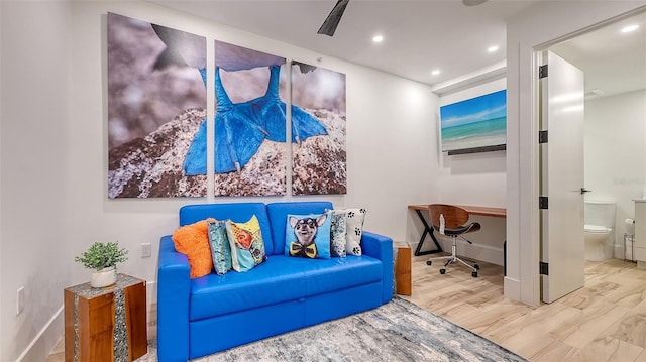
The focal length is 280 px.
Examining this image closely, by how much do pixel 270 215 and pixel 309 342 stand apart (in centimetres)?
117

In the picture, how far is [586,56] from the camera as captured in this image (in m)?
3.10

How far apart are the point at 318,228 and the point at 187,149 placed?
4.47 ft

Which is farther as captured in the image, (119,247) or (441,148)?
(441,148)

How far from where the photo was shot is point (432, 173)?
4414 mm

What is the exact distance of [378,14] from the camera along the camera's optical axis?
8.47ft

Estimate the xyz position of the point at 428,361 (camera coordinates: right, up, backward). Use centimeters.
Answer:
(63, -107, -168)

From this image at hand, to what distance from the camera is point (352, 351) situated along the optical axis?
5.82 feet

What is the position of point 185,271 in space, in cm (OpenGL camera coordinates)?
(-80, -53, -164)

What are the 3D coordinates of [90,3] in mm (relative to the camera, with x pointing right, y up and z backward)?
(-1813, 1384, -2201)

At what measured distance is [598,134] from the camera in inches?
171

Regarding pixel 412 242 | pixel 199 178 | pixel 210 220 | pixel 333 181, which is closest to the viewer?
pixel 210 220

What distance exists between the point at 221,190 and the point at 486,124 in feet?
11.2

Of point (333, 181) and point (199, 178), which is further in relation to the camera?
point (333, 181)

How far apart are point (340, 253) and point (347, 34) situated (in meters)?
2.20

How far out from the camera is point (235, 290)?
70.1 inches

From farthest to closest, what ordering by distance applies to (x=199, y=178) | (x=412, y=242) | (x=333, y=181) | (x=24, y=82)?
(x=412, y=242)
(x=333, y=181)
(x=199, y=178)
(x=24, y=82)

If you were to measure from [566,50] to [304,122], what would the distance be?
2.83m

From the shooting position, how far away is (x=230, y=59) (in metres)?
2.74

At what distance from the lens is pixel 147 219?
239cm

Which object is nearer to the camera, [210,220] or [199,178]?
[210,220]

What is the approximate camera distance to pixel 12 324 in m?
1.42

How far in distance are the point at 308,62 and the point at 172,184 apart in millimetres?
1963
